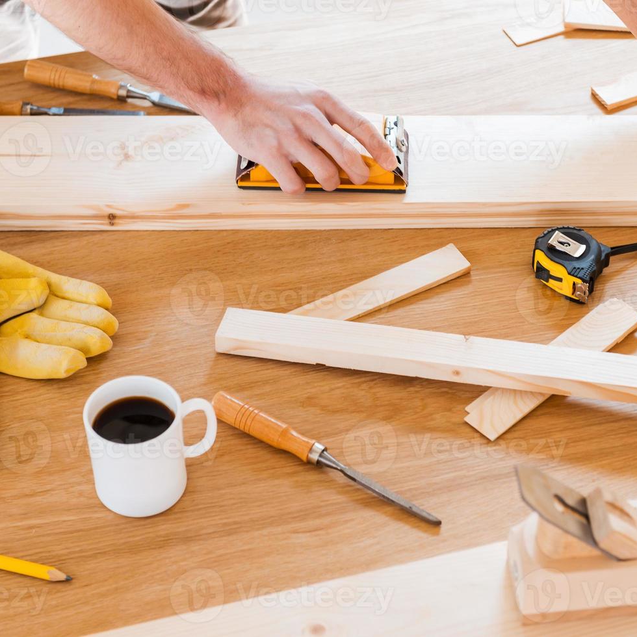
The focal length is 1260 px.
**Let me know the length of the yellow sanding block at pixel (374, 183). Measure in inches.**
6.6 in

